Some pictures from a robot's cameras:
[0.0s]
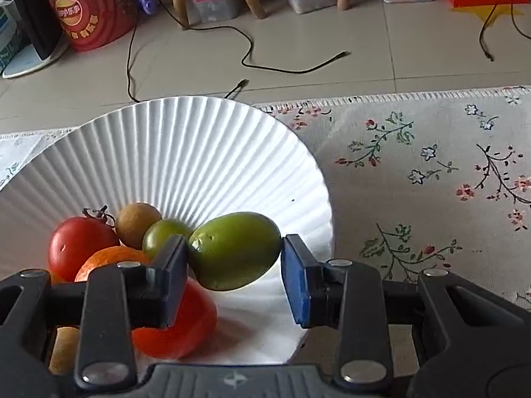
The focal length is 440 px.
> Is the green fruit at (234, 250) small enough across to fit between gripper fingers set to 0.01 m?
no
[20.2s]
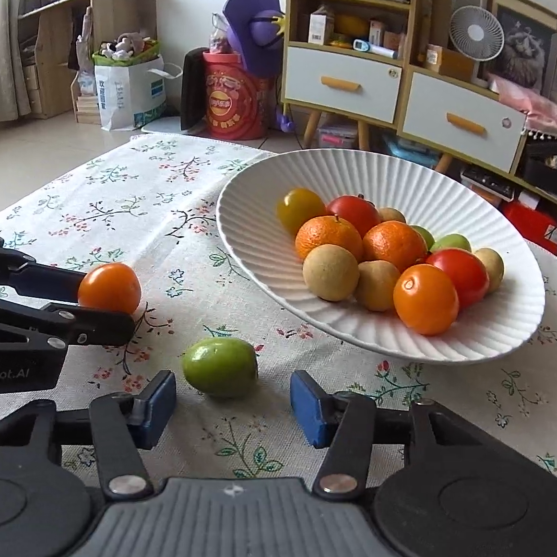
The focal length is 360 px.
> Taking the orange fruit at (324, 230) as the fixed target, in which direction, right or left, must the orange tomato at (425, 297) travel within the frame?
left
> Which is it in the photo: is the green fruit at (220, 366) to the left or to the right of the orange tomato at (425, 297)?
left
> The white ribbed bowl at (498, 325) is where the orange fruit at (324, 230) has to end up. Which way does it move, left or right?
right
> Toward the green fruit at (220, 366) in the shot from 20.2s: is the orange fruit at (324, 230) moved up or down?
down
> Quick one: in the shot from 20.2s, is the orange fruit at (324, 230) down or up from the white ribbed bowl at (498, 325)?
up
